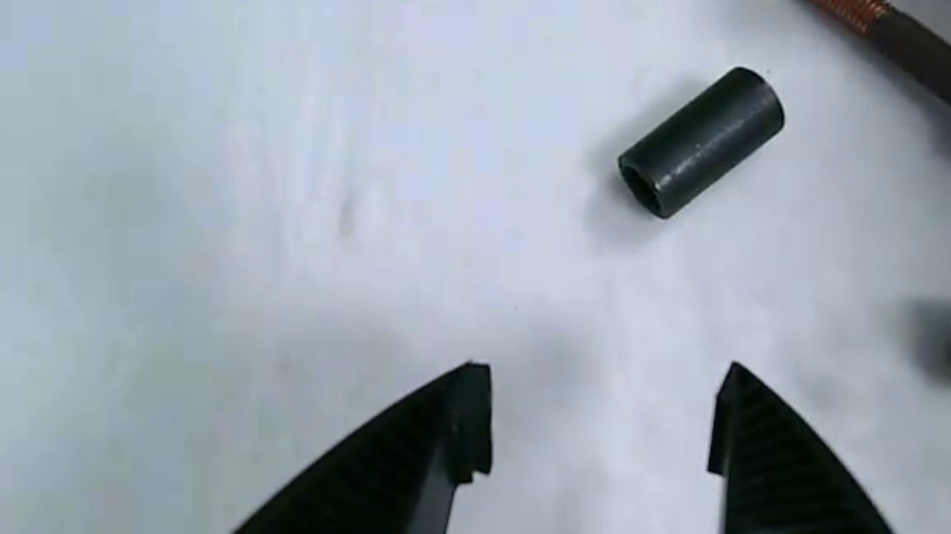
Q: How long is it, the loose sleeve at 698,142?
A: around 3.8cm
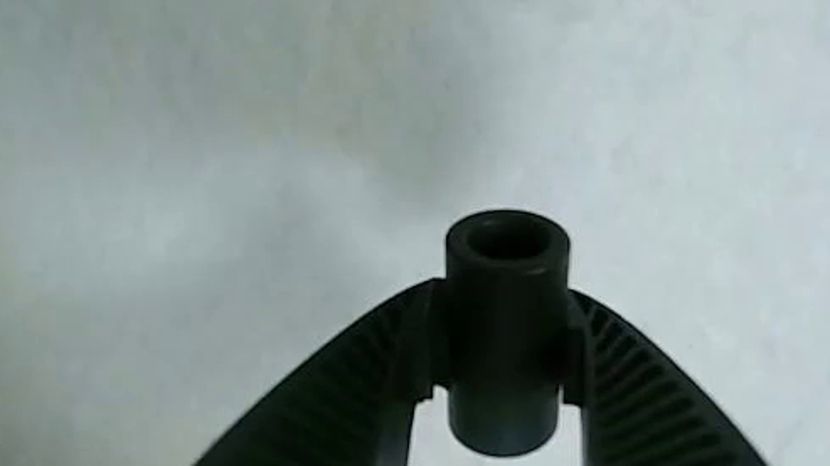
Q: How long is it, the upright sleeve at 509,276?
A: around 4.2cm
